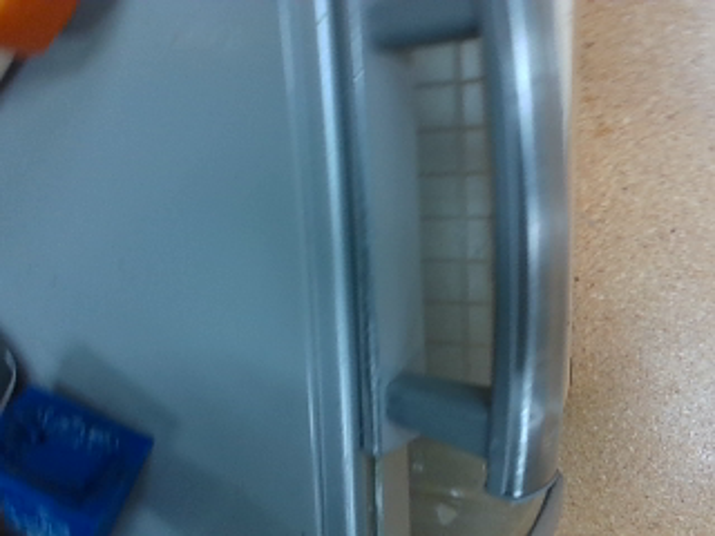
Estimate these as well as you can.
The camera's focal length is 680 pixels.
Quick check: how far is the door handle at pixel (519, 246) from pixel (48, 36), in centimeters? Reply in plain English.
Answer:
~12.9 cm
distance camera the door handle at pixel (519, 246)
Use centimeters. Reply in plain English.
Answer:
Maybe 15.2 cm.
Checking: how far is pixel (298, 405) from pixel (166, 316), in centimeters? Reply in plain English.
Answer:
Estimated: 4.7 cm.
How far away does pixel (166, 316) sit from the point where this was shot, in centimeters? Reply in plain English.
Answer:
Maybe 19.9 cm.
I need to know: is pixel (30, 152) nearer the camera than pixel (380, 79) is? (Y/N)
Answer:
N
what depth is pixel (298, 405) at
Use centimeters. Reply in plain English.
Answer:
The camera is 18.9 cm from pixel (298, 405).
